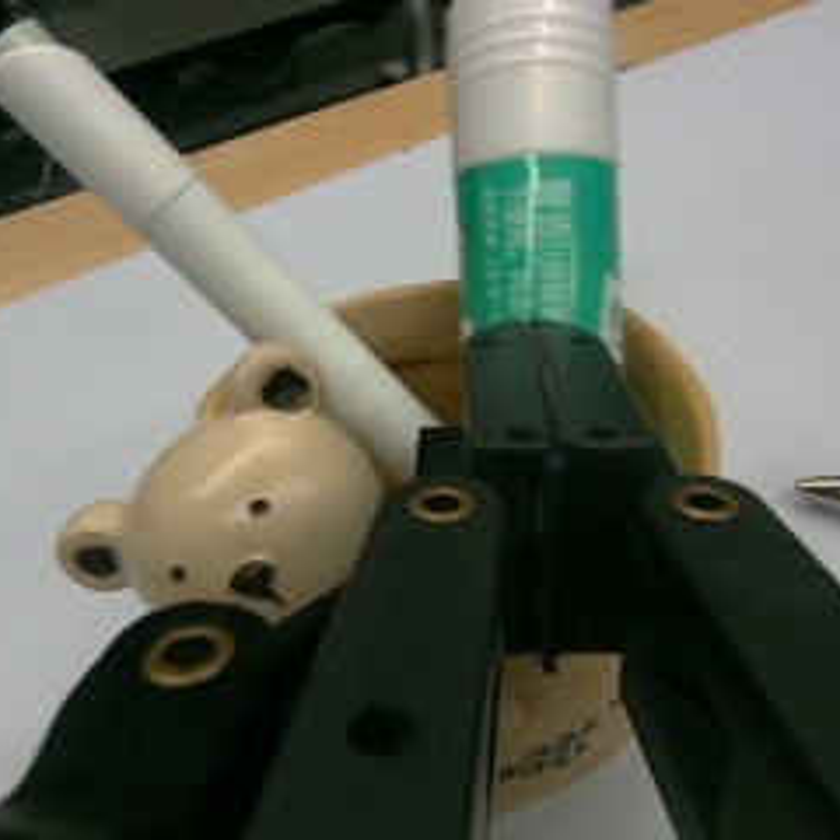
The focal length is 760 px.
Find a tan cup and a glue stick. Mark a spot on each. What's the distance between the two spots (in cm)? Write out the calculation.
Tan cup: pixel (561, 719), depth: about 11.4 cm
Glue stick: pixel (530, 47), depth: about 10.7 cm
Offset in the image plane: about 9.8 cm
Depth offset = 11.4 - 10.7 = 0.7 cm
Straight-line distance = sqrt(offset in the image plane^2 + depth offset^2) = sqrt(9.8^2 + 0.7^2) = 9.8 cm
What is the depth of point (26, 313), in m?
0.261
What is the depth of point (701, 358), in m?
0.229
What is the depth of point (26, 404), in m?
0.231
